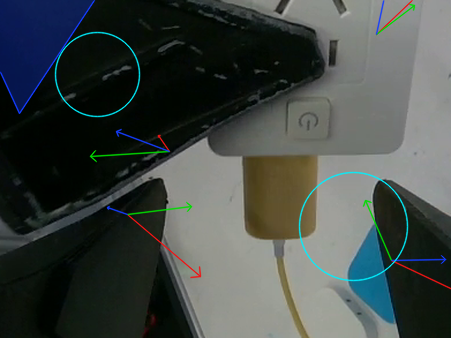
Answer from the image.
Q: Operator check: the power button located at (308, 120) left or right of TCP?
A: right
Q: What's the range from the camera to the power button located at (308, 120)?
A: approximately 128 mm
